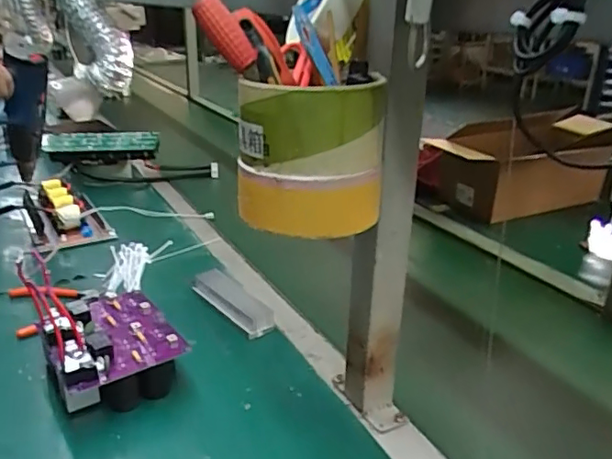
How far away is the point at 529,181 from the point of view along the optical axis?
1.164 meters

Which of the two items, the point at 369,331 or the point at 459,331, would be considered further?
the point at 459,331

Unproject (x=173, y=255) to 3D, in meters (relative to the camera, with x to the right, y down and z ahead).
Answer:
(-0.230, 0.045, 0.970)

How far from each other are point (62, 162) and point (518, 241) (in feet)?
3.301

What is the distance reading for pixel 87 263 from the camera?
943mm

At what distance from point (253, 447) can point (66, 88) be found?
126.9cm

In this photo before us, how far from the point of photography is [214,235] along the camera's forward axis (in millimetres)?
1047

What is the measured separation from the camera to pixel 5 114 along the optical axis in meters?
0.919

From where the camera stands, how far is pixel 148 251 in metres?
0.968

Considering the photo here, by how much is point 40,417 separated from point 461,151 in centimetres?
96.1

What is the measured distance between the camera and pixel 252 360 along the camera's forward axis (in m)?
0.718

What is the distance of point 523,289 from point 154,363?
24.90 inches

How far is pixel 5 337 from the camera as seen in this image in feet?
2.411

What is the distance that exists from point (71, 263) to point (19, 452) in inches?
17.20

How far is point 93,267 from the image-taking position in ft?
3.043

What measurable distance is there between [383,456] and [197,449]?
191mm

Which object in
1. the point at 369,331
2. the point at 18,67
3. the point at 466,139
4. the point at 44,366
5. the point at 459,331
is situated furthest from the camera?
the point at 466,139

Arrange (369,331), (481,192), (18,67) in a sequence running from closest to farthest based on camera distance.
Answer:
1. (369,331)
2. (18,67)
3. (481,192)

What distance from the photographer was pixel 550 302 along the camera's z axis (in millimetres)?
924

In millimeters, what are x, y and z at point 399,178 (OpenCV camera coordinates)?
(85, -47, 521)

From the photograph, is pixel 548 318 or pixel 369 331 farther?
pixel 548 318

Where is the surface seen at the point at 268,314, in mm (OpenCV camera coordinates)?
(-52, 117, 775)

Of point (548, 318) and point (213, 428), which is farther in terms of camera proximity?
point (548, 318)
